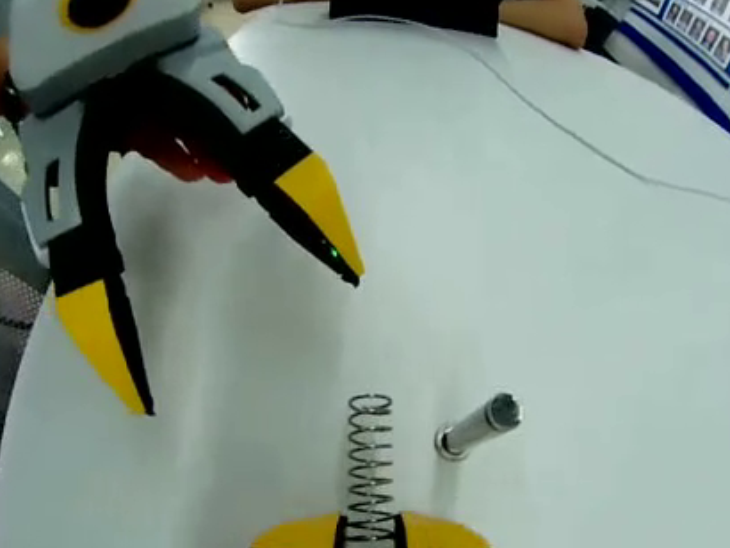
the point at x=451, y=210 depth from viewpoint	21.9 cm.
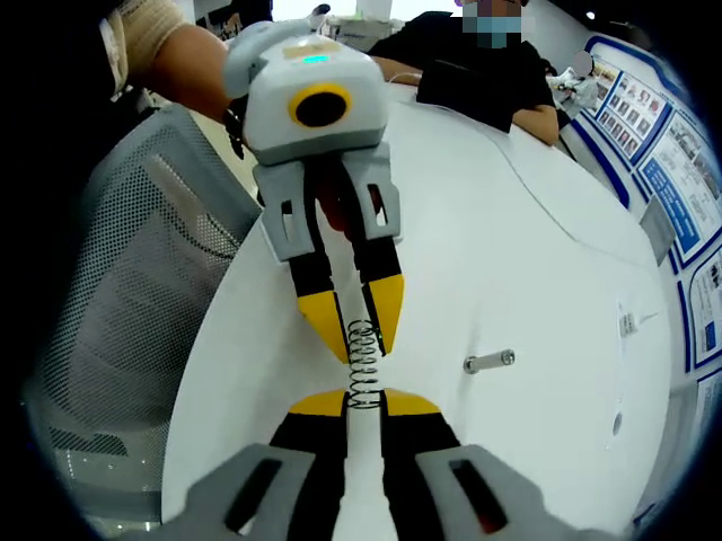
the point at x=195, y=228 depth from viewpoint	20.9 cm.
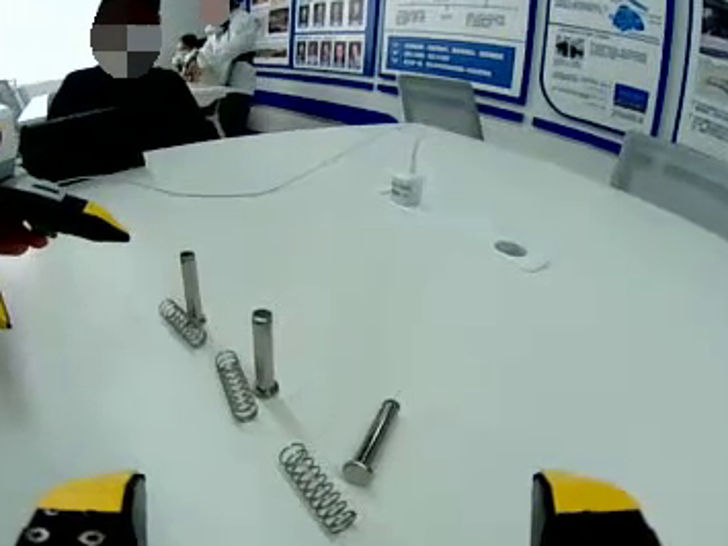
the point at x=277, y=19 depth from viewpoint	360.1 cm.
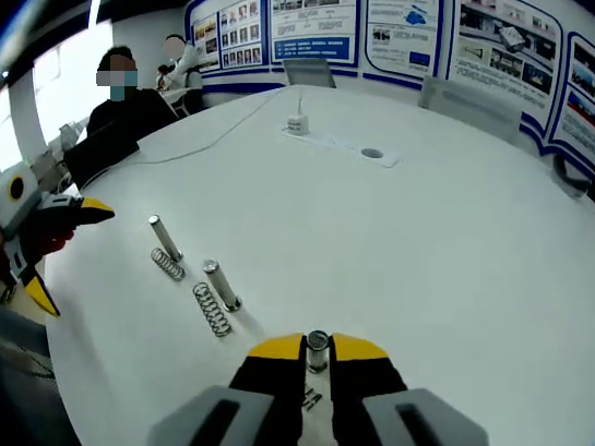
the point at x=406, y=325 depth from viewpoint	16.0 cm.
